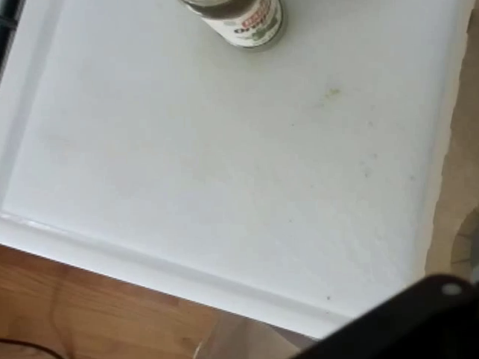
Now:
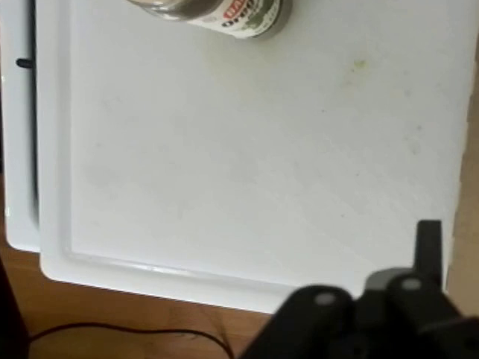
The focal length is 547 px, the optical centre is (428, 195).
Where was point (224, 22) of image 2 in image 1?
[238, 29]
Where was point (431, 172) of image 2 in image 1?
[378, 196]
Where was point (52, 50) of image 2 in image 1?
[41, 11]
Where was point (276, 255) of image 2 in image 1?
[218, 247]
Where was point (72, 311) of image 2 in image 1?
out of view
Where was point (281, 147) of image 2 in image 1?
[246, 148]
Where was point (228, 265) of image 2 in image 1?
[167, 249]
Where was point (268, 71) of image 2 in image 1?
[250, 80]
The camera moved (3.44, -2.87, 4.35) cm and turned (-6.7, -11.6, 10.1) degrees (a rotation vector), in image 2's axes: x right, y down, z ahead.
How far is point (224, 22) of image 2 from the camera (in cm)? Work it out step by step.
Match in image 1: (238, 29)
Lens distortion: small
Without the rotation = (238, 29) rotated by (6.7, 11.6, -10.1) degrees = (319, -6)
Shift in x = 319 − 224 = 95 px
Pixels from centre = 319 − 428 = -109 px
Depth = (focal length × move right − pixels from centre × move ahead) ÷ shift = (547 × 3.44 − (-109) × 4.35) ÷ 95 = (1881.68 − (-474.15)) ÷ 95 = 2355.83 ÷ 95 = 24.8 cm
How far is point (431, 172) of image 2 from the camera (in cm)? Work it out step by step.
Match in image 1: (378, 196)
Lens distortion: small
Without the rotation = (378, 196) rotated by (6.7, 11.6, -10.1) degrees = (484, 131)
Shift in x = 484 − 431 = 53 px
Pixels from centre = 484 − 428 = 56 px
Depth = (focal length × move right − pixels from centre × move ahead) ÷ shift = (547 × 3.44 − 56 × 4.35) ÷ 53 = (1881.68 − 243.6) ÷ 53 = 1638.08 ÷ 53 = 30.9 cm
